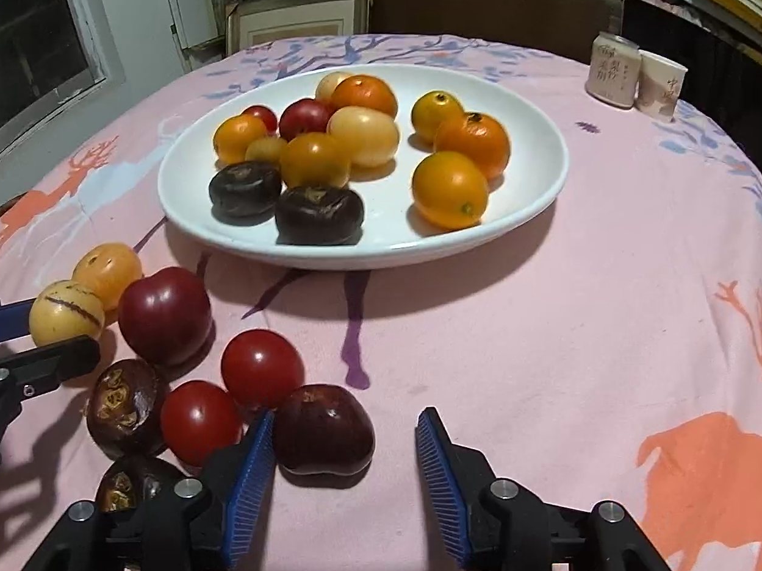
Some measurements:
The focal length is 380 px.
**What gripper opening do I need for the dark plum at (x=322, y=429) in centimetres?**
Approx. 3 centimeters.

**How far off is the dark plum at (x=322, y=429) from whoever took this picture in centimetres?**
Approx. 11 centimeters.

